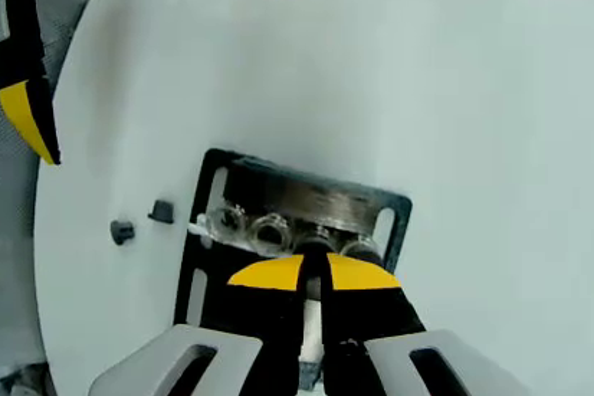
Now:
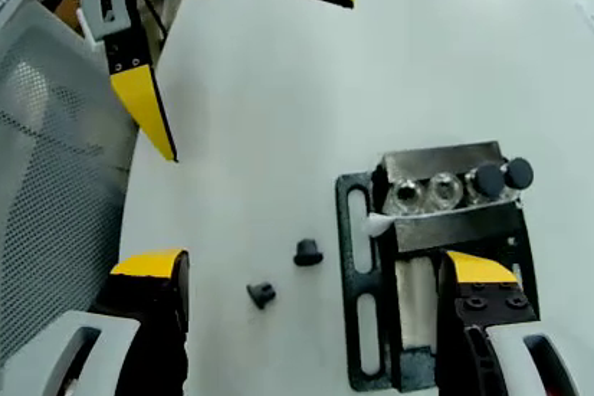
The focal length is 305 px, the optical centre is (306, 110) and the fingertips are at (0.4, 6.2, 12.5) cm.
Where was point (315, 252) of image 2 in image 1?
[166, 217]
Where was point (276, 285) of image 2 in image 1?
[136, 229]
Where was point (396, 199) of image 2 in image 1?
[216, 217]
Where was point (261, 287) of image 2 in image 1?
[122, 227]
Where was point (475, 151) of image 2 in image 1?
[340, 202]
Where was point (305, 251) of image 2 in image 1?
[157, 212]
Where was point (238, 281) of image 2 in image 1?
[109, 212]
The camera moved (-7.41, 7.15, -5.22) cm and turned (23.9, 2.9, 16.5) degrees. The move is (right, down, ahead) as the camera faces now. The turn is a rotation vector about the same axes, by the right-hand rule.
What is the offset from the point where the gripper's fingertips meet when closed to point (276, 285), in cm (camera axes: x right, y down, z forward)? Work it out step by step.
Match in image 1: (136, 229)
Lens distortion: too large to triangulate
Depth by eye ≈ 17.7 cm
Right of the camera ≈ -1.9 cm
Down from the camera ≈ 11.6 cm
Offset = (right, down, depth) − fingertips = (-1.9, 11.6, 17.7) − (0.4, 6.2, 12.5) = (-2.3, 5.4, 5.2) cm
Between the fingers? no
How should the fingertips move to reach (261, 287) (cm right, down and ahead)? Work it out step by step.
Match in image 1: (122, 227)
Lens distortion: too large to triangulate
Depth by eye ≈ 16.7 cm
Right of the camera ≈ -2.8 cm
Down from the camera ≈ 11.1 cm
Offset = (right, down, depth) − fingertips = (-2.8, 11.1, 16.7) − (0.4, 6.2, 12.5) = (-3.2, 4.9, 4.2) cm
Between the fingers? no
